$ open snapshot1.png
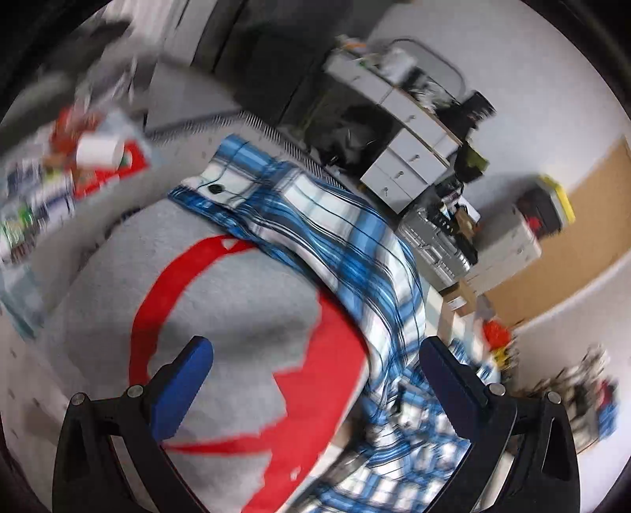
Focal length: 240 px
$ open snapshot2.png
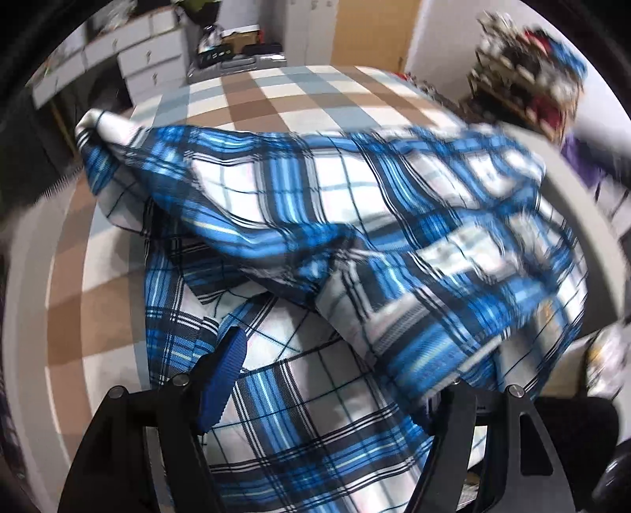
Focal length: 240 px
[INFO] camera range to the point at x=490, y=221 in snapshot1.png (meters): 1.318
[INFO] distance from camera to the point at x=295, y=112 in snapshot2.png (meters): 0.267
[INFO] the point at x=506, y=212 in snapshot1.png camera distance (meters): 1.190
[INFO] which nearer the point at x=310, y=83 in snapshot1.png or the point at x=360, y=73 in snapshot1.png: point at x=360, y=73 in snapshot1.png
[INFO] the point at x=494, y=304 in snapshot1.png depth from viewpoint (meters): 1.747
